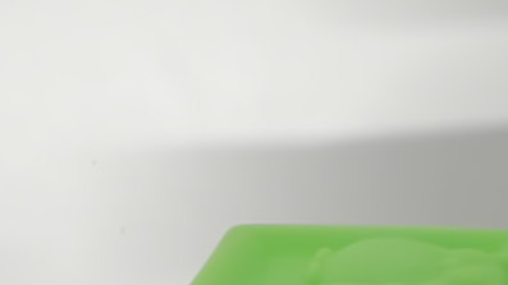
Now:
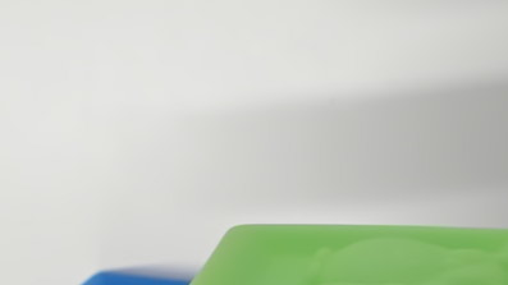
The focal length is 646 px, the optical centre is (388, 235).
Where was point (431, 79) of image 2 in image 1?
[252, 216]
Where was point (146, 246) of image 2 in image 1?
out of view
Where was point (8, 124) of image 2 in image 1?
out of view
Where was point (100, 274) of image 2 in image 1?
out of view
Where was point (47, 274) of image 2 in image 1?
out of view
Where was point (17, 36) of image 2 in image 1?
out of view
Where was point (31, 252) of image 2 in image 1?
out of view
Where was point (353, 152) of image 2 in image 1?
out of view
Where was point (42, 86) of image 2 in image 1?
out of view
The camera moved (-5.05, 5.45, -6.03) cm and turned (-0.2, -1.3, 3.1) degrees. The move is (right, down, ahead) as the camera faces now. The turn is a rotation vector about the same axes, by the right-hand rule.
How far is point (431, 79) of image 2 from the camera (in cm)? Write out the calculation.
Match in image 1: (252, 216)
Lens distortion: small
With the camera's turn undone = (252, 216) rotated by (0.2, 1.3, -3.1) degrees = (266, 221)
Shift in x = 266 − 431 = -165 px
Pixels from centre = 266 − 388 = -122 px
Depth = (focal length × move right − pixels from centre × move ahead) ÷ shift = (646 × (-5.05) − (-122) × (-6.03)) ÷ (-165) = (-3262.3 − 735.66) ÷ (-165) = -3997.96 ÷ (-165) = 24.2 cm
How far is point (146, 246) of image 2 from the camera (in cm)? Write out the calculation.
Match in image 1: out of view, so can't triangulate
Estimated depth ≈ 26.4 cm
